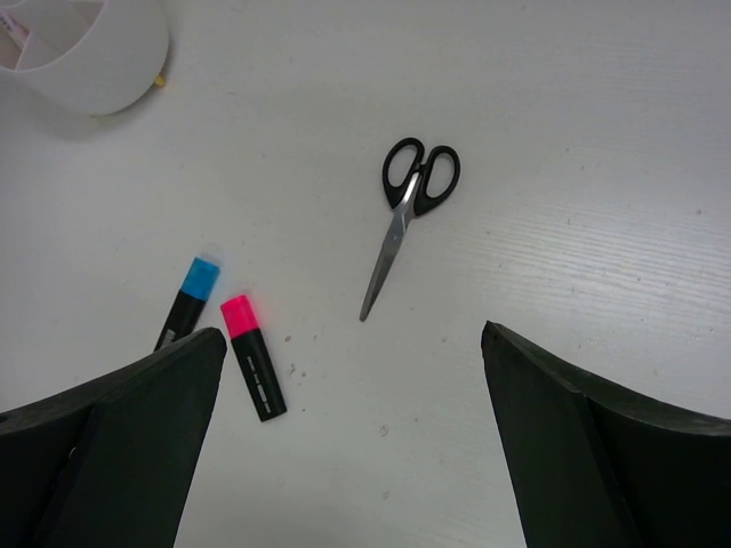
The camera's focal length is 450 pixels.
Relative to my fingers, the pink-capped black highlighter is on my left.
The fingertips would draw level with the pink-capped black highlighter after a forward move of 4.9 inches.
